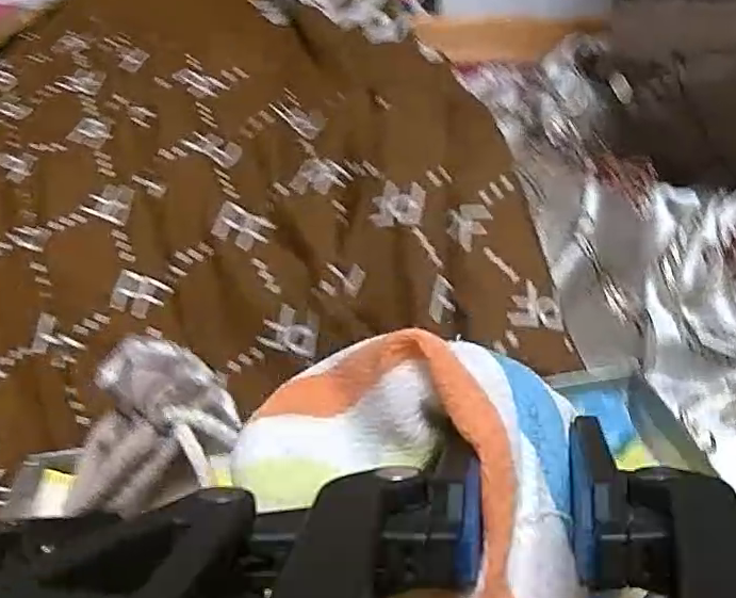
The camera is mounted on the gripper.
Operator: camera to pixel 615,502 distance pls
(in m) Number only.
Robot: 0.091
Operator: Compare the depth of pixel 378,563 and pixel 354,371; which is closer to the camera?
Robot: pixel 378,563
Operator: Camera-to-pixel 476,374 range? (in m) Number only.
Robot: 0.121
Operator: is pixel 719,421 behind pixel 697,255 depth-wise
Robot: No
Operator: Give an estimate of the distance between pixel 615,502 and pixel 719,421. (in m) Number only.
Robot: 0.345
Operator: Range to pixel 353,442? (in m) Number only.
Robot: 0.128
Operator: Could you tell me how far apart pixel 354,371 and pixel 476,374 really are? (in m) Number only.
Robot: 0.024
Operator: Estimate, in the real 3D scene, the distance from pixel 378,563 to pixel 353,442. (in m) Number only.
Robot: 0.047
